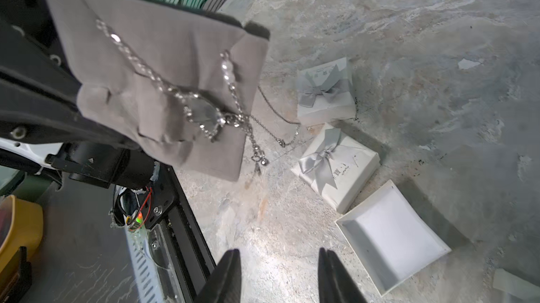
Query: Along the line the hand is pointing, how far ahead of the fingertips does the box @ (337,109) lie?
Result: around 22.8 centimetres
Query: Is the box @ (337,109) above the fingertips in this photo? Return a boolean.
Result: true
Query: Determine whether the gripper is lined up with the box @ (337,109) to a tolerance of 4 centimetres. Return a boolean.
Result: false
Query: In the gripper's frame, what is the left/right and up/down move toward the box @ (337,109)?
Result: right 8.0 centimetres; down 3.1 centimetres
